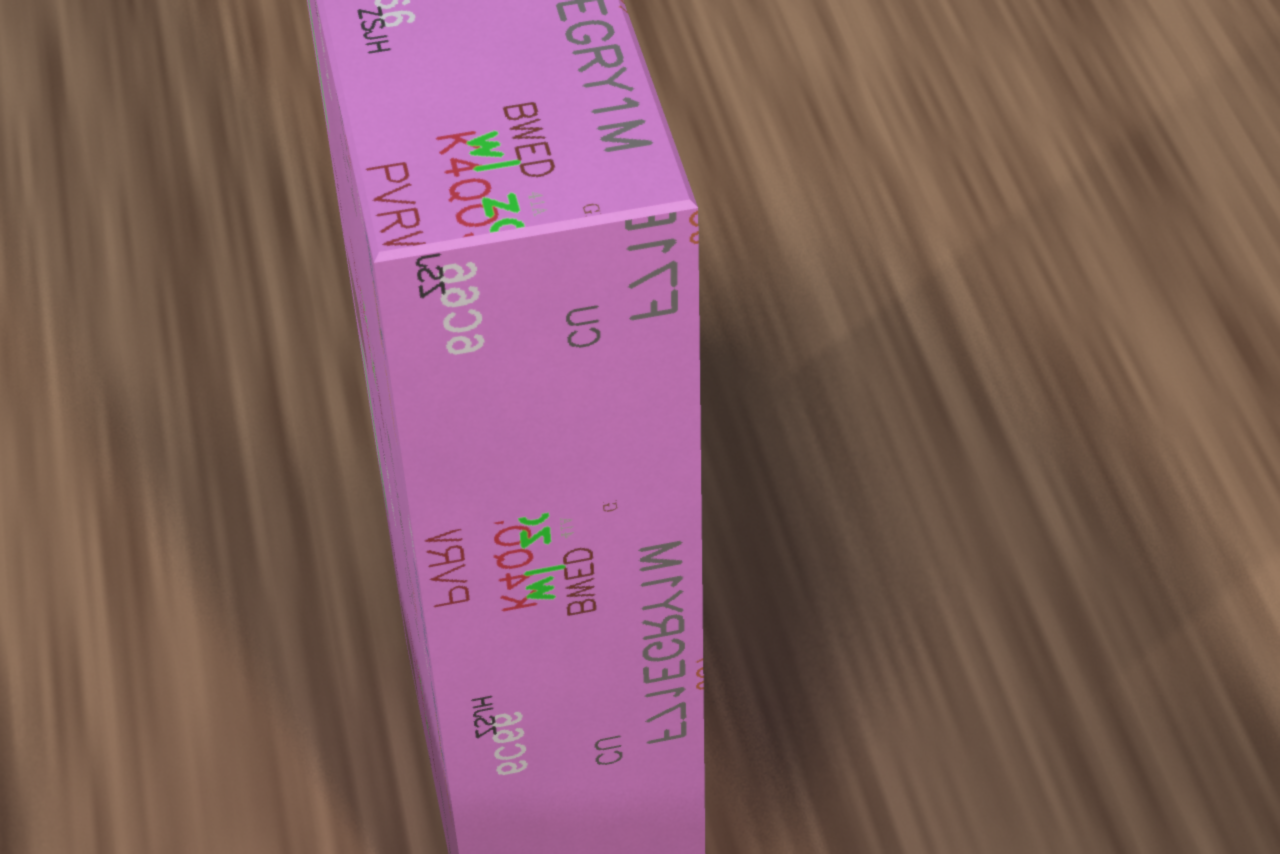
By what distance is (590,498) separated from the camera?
319mm

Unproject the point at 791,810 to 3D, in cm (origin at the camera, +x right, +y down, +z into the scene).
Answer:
(2.7, 6.9, 44.1)

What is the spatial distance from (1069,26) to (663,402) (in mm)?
317

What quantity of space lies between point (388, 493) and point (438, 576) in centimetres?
7.9

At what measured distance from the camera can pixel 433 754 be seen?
1.364 feet

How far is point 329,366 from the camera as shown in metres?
0.521

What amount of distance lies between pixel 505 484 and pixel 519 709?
4.8 centimetres

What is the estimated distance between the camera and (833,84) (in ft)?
1.908

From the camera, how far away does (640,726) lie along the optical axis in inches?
14.09

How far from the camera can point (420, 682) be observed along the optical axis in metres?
0.416

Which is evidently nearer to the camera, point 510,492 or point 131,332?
point 510,492

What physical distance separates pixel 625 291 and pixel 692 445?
3.0 centimetres

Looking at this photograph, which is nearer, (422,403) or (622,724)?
(422,403)

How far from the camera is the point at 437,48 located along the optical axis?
0.307 meters

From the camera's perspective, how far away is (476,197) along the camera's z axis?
11.32 inches

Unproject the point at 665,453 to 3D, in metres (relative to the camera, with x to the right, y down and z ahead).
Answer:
(0.003, 0.003, 0.316)

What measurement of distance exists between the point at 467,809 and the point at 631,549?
59 millimetres

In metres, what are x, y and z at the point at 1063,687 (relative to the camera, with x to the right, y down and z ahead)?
(0.079, 0.049, 0.459)

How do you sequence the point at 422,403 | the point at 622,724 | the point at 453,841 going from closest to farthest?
the point at 422,403 < the point at 622,724 < the point at 453,841

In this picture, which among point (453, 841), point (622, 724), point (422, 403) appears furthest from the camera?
point (453, 841)

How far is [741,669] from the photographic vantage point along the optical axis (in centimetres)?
46.3

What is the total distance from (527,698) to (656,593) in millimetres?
26

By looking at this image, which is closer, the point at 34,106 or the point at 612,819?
the point at 612,819
